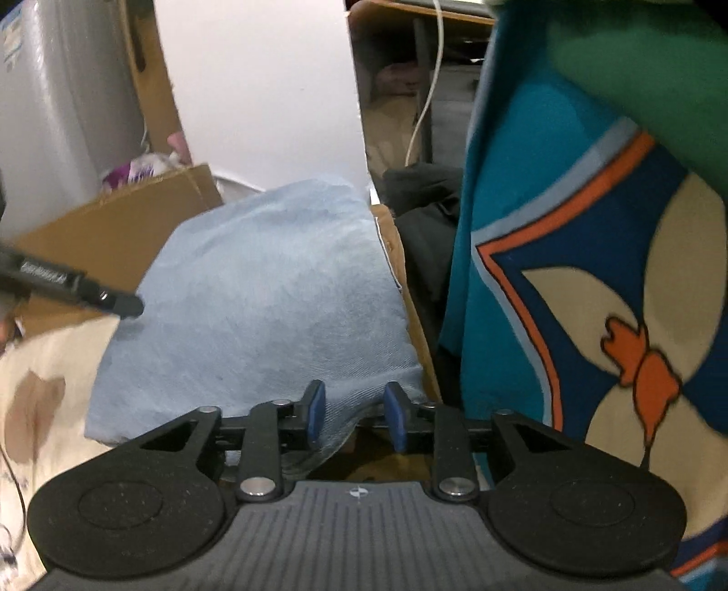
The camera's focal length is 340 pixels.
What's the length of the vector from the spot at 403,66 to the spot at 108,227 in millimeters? 686
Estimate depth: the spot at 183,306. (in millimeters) 257
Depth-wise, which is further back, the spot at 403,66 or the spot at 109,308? spot at 403,66
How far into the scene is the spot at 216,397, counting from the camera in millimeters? 193
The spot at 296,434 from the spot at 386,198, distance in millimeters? 392
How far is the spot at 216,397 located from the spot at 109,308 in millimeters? 113
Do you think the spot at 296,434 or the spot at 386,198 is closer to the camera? spot at 296,434
